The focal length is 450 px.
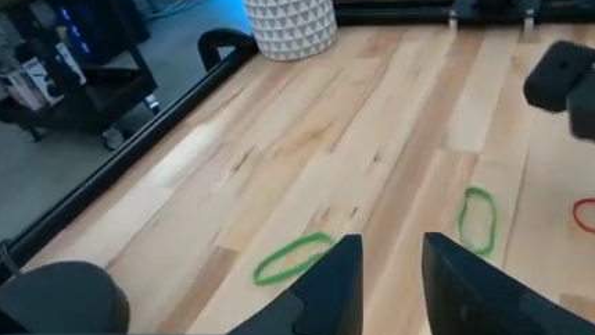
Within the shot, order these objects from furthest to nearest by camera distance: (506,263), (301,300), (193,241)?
(193,241) → (506,263) → (301,300)

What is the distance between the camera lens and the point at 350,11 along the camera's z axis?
2.541ft

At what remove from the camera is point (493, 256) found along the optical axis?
338 mm

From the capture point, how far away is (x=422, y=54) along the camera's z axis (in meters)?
0.623

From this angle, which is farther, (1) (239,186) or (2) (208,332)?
(1) (239,186)

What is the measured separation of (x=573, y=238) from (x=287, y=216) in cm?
25.3

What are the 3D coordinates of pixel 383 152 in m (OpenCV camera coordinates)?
(0.093, -0.016, 0.477)

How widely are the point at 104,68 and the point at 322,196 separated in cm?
251.8

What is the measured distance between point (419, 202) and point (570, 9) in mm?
408

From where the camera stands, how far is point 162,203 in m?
0.511

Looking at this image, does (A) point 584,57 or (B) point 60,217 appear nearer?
(A) point 584,57

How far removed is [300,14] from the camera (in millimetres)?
667

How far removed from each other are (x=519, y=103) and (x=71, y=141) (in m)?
2.662

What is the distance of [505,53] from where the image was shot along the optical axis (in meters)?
0.569

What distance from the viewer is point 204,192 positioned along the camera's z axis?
506 mm

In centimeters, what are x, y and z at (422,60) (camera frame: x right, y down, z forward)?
(17.4, -14.9, 61.2)

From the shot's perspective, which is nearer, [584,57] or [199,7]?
[584,57]

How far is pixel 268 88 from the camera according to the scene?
2.170 feet

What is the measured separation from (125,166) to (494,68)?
479 millimetres

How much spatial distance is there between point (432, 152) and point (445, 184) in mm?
53

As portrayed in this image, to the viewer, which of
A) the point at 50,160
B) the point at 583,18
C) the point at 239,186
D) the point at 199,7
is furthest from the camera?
the point at 199,7

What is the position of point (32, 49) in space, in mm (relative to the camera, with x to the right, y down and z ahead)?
(-1158, -520, 2143)

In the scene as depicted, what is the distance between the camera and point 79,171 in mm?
2396
